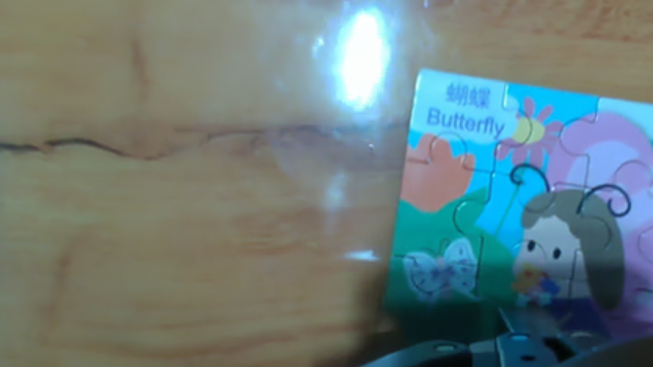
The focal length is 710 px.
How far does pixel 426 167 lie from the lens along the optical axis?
0.224 meters

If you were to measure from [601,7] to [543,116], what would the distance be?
4.2 centimetres

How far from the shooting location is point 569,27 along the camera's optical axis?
0.734 ft

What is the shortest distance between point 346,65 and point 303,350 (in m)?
0.094

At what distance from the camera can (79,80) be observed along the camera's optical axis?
235mm

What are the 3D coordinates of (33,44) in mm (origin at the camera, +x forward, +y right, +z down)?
(235, -92, -44)

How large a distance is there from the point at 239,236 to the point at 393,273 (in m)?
0.051

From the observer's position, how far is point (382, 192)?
0.230 m

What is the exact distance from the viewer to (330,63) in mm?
229

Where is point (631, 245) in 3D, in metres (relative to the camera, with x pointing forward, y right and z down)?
(0.220, 0.098, 0.020)

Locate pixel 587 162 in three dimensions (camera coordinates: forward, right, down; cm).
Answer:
(22.0, 8.3, -0.7)

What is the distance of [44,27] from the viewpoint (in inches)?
9.25

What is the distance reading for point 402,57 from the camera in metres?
0.227

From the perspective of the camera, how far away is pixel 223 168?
23.4 cm

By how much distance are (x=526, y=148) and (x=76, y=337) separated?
157mm

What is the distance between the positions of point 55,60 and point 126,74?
2.2cm

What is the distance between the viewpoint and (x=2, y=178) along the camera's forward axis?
0.238 metres

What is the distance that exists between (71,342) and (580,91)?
183 millimetres
